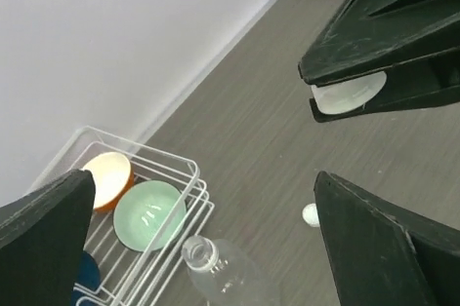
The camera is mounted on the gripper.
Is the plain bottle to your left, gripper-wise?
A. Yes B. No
B
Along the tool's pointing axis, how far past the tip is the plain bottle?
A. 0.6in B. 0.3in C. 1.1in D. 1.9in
D
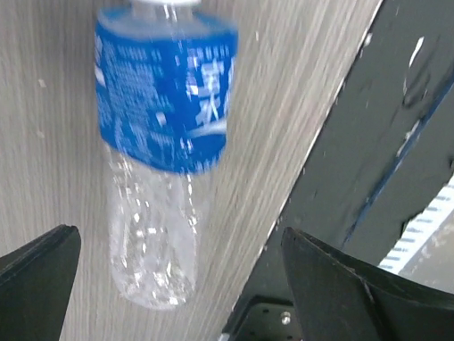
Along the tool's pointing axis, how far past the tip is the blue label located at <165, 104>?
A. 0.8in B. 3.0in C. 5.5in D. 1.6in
D
